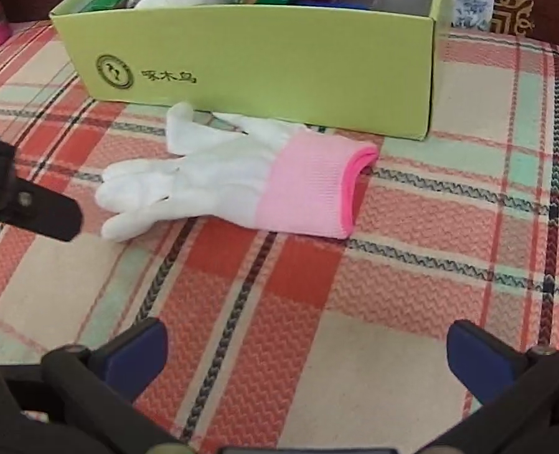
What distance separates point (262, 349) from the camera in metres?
0.21

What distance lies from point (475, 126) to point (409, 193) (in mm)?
75

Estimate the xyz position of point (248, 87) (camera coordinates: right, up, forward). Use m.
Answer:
(-0.021, 0.090, 0.292)

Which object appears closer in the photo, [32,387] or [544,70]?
[32,387]

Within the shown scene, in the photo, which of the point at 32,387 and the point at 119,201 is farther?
the point at 119,201

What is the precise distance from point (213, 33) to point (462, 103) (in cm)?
17.2

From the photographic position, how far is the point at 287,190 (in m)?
0.26

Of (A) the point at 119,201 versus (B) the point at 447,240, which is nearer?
(B) the point at 447,240

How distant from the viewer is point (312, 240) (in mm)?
248

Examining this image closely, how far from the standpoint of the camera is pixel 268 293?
0.766ft

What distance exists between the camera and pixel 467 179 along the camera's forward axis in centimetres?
25.6

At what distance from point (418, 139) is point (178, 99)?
17.2cm

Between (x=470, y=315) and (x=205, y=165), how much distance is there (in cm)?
17.6

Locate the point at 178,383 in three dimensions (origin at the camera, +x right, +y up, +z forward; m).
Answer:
(-0.049, -0.075, 0.212)

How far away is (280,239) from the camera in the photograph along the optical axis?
251mm

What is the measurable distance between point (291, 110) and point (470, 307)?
0.546ft

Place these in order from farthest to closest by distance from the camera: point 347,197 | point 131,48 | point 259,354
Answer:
point 131,48 > point 347,197 > point 259,354

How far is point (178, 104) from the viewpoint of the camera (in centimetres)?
31.8

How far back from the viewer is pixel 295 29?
9.44 inches

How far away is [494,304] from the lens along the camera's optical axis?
0.21 m

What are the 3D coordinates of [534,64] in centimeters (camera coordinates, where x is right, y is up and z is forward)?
(19.8, 12.7, 30.8)

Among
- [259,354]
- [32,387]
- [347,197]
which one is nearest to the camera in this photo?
[32,387]

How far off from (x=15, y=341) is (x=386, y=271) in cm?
22.1
